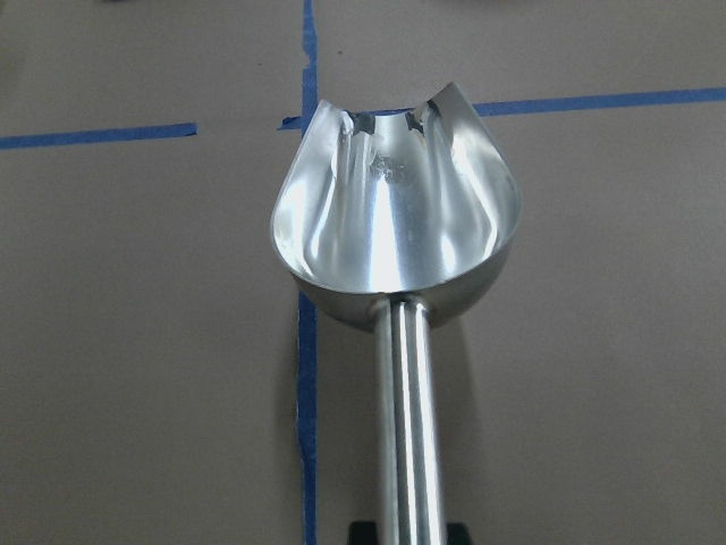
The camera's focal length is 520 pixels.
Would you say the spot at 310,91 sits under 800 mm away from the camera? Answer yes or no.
yes
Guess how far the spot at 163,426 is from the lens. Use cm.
25.8
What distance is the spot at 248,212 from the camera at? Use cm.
30.7
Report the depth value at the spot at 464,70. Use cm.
34.4
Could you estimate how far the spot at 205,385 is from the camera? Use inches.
10.5
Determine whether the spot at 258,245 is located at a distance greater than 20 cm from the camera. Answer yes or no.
yes
